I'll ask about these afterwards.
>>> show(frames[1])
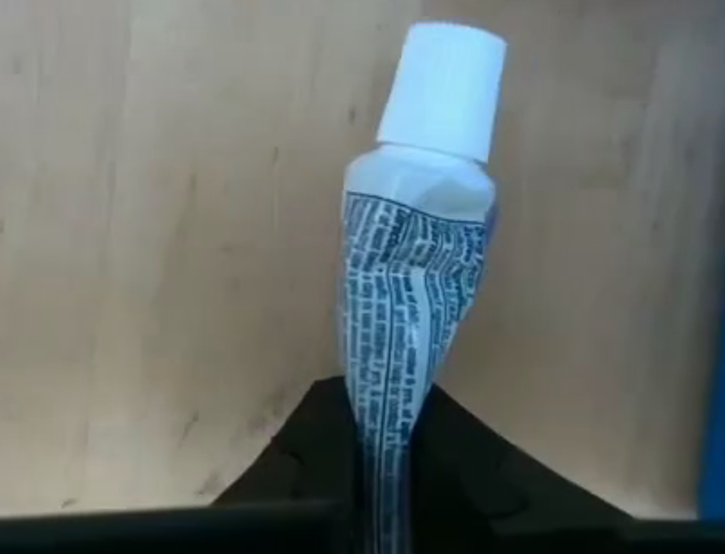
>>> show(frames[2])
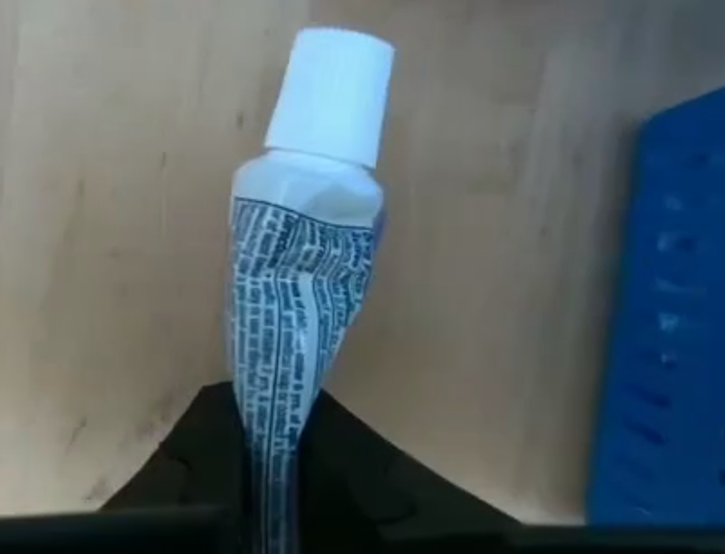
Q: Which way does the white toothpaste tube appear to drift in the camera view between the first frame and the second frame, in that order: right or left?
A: Left
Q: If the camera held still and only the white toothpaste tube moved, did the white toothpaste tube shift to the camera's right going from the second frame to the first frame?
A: Yes
